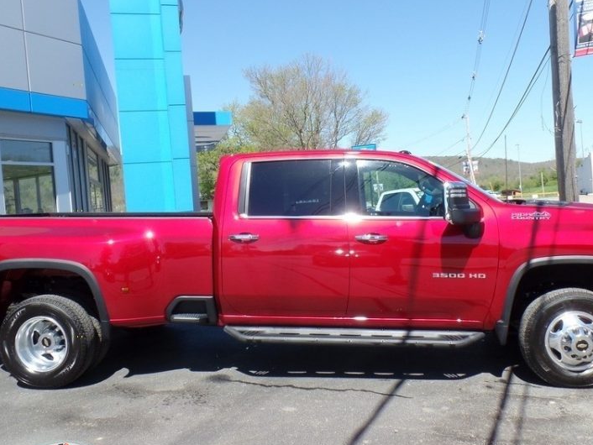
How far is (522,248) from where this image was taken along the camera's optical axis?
13.9 feet

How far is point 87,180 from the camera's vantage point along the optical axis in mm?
17026

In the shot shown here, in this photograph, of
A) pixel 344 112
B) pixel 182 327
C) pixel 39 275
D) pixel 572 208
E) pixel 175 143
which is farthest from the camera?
pixel 344 112

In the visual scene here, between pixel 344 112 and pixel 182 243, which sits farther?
pixel 344 112

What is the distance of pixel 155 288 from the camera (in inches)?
182

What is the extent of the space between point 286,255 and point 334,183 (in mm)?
750

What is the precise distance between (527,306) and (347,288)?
57.8 inches

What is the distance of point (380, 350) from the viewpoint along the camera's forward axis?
5.51m

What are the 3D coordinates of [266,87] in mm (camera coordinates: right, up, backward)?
(-1668, 7564, -30438)

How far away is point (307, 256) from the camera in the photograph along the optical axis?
447 centimetres

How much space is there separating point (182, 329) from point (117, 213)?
6.55ft

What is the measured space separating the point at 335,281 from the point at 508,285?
137 centimetres

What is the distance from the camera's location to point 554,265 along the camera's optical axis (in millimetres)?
4353

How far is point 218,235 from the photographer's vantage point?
15.0 ft

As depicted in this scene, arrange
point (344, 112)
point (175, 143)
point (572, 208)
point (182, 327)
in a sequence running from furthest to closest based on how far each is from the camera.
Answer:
1. point (344, 112)
2. point (175, 143)
3. point (182, 327)
4. point (572, 208)

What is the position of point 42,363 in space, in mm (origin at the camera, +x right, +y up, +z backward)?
(-2205, -1228, -4774)

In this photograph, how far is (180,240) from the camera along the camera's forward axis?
4.62m

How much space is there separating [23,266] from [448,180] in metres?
3.64

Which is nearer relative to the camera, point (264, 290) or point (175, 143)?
point (264, 290)

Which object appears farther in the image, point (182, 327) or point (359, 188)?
point (182, 327)

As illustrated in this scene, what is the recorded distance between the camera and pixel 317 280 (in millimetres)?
4493

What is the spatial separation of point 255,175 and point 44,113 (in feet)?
27.3

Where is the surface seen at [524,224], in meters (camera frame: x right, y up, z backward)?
(1.81, -0.02, -4.27)
